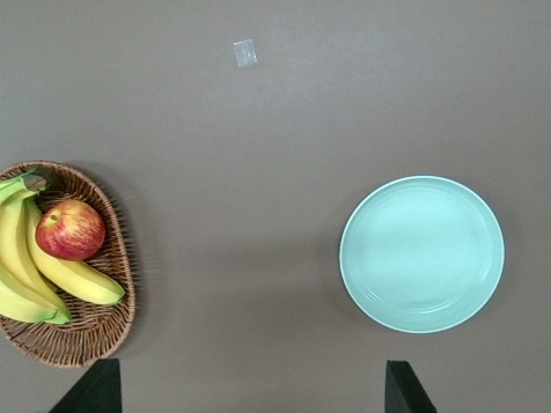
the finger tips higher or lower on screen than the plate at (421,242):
lower
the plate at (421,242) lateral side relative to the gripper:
right
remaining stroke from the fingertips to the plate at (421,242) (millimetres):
398
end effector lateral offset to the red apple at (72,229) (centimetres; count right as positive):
-23.9
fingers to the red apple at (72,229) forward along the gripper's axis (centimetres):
36.4
